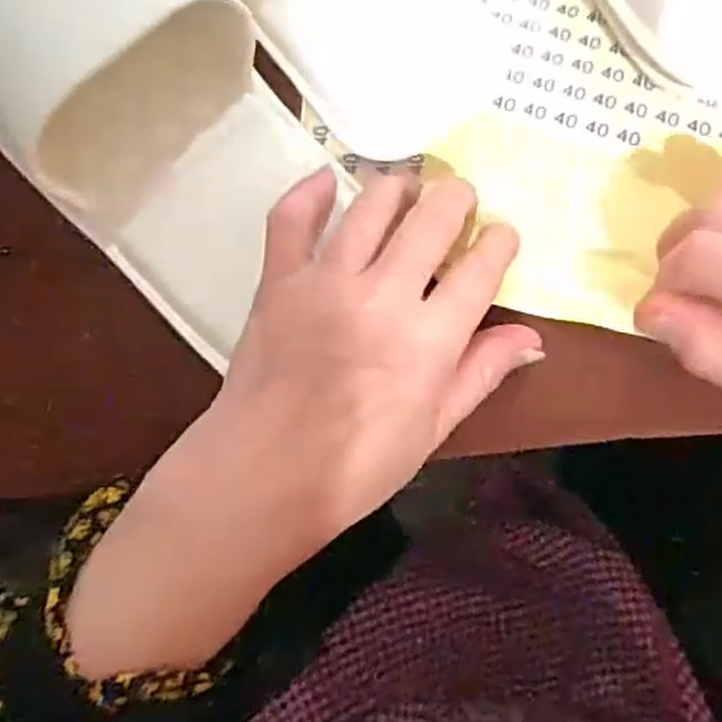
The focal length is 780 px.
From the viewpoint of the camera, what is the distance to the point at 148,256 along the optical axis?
12.53 inches

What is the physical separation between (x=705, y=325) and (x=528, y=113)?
12.3cm

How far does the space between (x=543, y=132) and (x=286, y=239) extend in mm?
124

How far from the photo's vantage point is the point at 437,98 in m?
0.325

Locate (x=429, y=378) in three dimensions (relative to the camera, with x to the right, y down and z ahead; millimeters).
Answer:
(24, 4, 266)

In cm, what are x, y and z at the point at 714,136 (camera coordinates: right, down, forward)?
(15.1, -9.6, 30.7)

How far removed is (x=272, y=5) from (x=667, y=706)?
0.421m

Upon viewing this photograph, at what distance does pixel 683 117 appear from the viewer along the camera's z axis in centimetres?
31.0

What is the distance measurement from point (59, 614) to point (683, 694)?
341mm

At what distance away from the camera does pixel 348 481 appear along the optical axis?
259 mm

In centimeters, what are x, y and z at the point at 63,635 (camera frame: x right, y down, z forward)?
(-8.8, 7.9, 27.0)

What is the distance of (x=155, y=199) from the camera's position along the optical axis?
0.322 m

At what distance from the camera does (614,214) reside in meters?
0.310

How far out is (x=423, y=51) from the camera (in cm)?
32.9

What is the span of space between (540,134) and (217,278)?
0.481 feet

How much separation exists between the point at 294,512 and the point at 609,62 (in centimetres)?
22.6

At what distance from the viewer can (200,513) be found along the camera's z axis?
26.3cm

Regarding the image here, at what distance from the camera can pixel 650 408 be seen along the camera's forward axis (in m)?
0.299

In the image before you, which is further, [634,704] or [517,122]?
[634,704]
